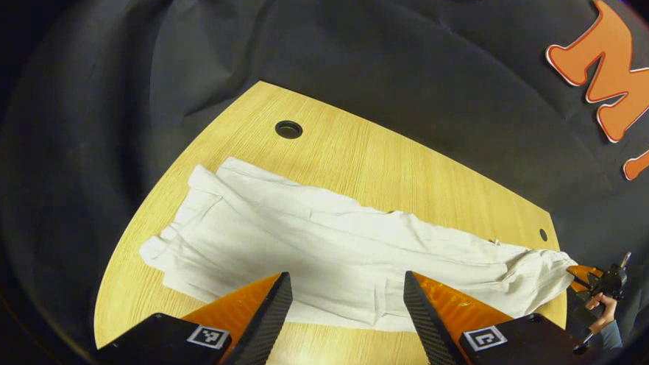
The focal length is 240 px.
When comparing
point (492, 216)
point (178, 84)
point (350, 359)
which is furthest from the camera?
point (492, 216)

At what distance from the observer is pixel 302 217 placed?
362 millimetres

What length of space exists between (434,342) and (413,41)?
476mm

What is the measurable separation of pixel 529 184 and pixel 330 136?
0.66 metres

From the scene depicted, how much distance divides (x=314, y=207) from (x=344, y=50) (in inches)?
14.07

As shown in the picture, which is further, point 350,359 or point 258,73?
point 258,73

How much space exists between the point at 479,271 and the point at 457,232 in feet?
0.36

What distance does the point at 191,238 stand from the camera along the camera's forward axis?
0.942 feet

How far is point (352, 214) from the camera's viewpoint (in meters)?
0.39

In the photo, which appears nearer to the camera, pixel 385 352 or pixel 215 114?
pixel 385 352

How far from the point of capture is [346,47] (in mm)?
404

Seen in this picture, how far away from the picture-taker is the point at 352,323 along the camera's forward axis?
10.82 inches

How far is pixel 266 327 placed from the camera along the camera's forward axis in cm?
8.8

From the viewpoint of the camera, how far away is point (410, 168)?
0.52 metres

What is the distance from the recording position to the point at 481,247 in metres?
0.43

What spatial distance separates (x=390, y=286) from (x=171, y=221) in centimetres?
34.8

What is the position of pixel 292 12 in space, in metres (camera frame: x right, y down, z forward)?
(-0.076, -0.385, 0.354)

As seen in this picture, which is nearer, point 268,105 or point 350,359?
point 350,359

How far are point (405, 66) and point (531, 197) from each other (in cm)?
69.4

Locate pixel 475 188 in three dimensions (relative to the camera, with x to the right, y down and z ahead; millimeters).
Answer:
(421, 19, 561)

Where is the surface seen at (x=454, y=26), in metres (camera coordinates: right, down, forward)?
(0.216, -0.313, 0.276)

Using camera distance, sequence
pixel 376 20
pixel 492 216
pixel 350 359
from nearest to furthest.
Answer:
pixel 350 359 → pixel 376 20 → pixel 492 216

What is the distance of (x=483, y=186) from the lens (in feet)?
1.89
